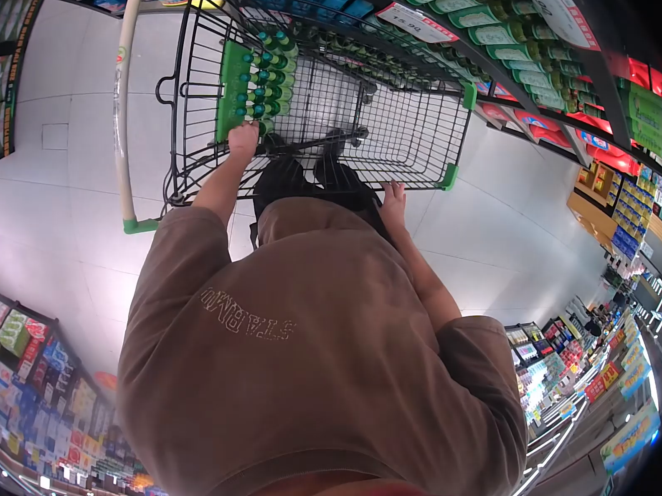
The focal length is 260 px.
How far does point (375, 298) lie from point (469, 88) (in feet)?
2.103

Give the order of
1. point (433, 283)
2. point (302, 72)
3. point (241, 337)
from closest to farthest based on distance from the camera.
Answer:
point (241, 337) < point (433, 283) < point (302, 72)

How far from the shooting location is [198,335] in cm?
19.1

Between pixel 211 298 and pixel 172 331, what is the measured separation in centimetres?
5.5

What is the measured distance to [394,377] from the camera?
232 mm

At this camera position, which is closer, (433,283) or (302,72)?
(433,283)

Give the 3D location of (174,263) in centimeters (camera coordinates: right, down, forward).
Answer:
(-17.1, 1.8, 24.4)

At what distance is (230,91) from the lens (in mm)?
507

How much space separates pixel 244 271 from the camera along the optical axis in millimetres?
289

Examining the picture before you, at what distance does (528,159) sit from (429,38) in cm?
174.2

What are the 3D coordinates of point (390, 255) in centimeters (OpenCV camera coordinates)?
(10.7, 1.4, 45.2)

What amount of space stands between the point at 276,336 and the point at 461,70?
2.537 ft

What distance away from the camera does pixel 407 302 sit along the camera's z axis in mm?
376

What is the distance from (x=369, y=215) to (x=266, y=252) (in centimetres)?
31.8

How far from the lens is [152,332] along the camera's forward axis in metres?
0.173

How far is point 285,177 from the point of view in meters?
1.144

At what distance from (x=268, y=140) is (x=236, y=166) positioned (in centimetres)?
33.9

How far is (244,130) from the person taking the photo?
0.528m

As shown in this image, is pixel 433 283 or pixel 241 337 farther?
pixel 433 283

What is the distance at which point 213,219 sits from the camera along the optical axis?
0.332 meters

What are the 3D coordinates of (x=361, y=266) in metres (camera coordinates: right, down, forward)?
(0.047, 0.028, 0.394)

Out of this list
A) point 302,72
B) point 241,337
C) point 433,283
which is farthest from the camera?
point 302,72
